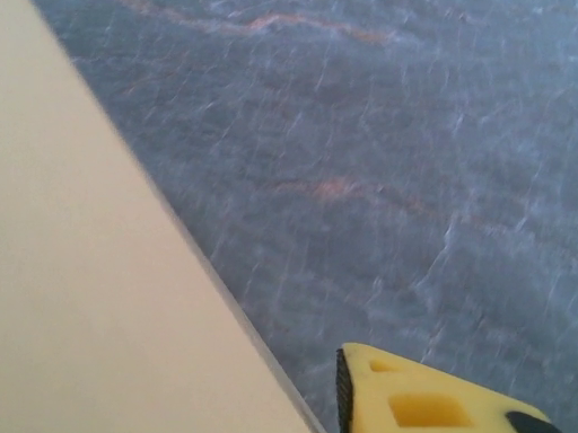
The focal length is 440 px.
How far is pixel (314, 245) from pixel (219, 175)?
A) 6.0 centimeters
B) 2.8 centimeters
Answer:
A
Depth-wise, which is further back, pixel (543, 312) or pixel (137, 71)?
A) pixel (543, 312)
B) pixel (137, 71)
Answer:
B
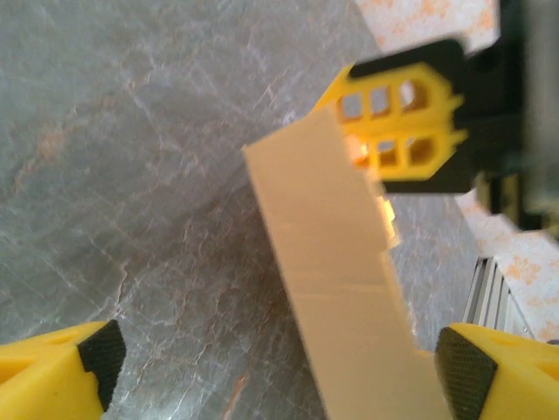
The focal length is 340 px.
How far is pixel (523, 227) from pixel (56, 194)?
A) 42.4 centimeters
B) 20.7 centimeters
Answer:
B
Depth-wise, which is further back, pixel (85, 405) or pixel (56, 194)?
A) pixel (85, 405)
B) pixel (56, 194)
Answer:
B
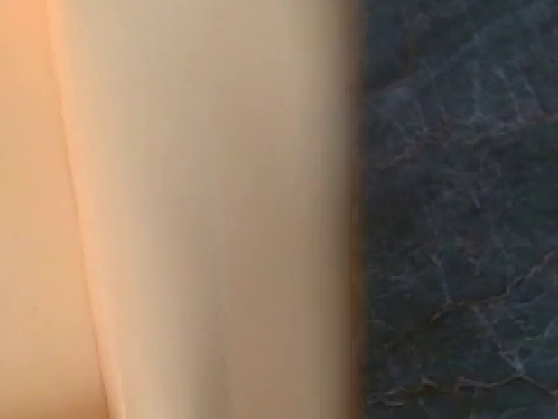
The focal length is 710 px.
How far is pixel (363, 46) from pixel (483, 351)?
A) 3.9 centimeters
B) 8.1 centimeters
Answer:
B
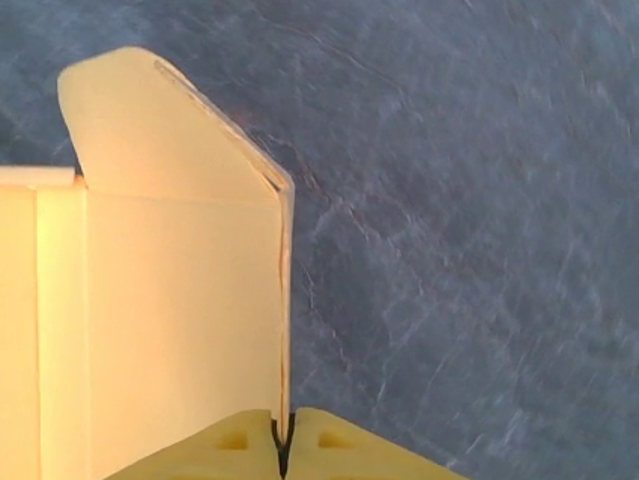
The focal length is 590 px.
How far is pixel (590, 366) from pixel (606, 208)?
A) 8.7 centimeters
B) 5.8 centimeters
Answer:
A
